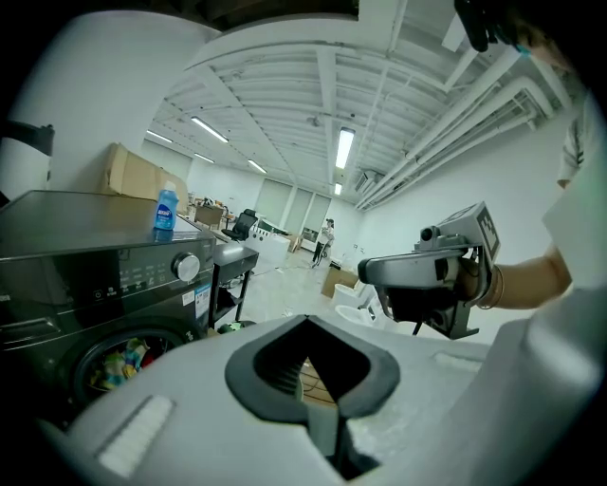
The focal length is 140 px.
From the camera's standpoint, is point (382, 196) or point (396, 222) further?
point (382, 196)

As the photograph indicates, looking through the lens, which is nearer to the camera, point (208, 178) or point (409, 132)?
point (409, 132)

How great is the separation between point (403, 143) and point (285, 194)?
373.6 centimetres

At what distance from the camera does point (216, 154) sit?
13.625 feet

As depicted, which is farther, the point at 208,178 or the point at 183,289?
the point at 208,178

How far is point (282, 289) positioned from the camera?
2389 mm

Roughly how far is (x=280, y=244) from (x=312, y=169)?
7.994 feet

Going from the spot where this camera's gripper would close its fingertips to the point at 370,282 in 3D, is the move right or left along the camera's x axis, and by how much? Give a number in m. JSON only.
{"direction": "right", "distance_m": 0.047}

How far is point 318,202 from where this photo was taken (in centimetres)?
460.4

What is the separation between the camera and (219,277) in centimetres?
77.8

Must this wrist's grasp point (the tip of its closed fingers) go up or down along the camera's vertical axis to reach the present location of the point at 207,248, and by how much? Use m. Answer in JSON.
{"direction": "up", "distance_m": 0.043}

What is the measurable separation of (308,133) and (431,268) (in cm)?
301.7

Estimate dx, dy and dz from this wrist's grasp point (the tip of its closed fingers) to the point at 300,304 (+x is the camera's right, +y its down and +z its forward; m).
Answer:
(-0.093, 0.889, 2.026)

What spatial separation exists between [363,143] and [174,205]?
2647 mm

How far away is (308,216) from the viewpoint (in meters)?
4.683

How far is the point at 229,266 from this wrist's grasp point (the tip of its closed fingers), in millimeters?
891

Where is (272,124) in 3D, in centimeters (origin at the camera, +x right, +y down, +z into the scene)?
(-64.3, -233.4, 227.9)

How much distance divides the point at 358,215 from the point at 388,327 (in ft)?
12.283

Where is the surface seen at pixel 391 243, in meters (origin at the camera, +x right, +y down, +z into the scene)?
(1.489, -0.011, 2.272)

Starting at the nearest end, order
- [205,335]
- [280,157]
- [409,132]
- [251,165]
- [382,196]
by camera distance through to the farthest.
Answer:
[205,335], [409,132], [382,196], [280,157], [251,165]

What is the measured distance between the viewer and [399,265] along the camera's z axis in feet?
0.340

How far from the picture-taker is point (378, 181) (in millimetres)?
2734

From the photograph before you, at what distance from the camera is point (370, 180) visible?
280.7cm

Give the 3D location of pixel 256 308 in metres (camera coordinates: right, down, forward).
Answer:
(-0.622, 0.824, 1.670)

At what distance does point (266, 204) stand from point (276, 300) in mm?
3631

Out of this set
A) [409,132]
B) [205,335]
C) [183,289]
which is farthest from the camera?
[409,132]

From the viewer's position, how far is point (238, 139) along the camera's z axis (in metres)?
3.121
